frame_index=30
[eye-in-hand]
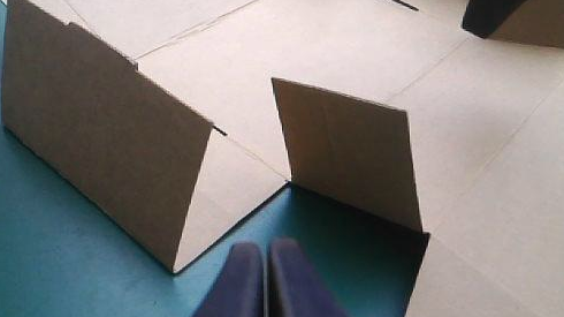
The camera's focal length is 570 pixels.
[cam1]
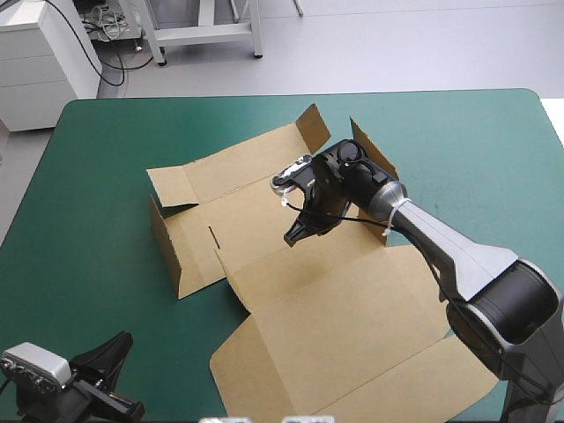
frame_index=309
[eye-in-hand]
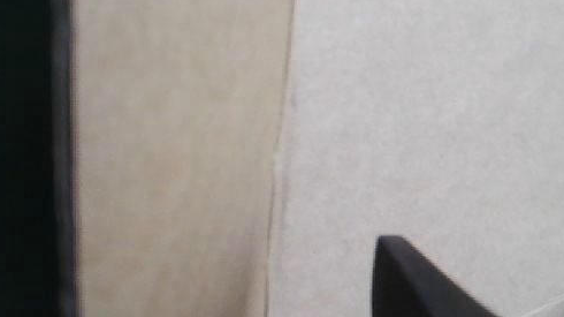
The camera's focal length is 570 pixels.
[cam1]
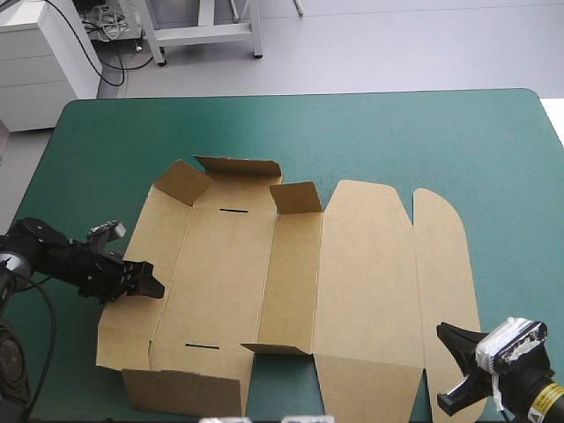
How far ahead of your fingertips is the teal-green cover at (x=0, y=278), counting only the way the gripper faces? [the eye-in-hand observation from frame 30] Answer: 16.4 cm.
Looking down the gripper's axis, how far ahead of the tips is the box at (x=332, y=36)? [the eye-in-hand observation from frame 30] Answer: 41.8 cm.
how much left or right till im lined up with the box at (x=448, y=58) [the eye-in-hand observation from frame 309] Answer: Right by 5.7 cm.
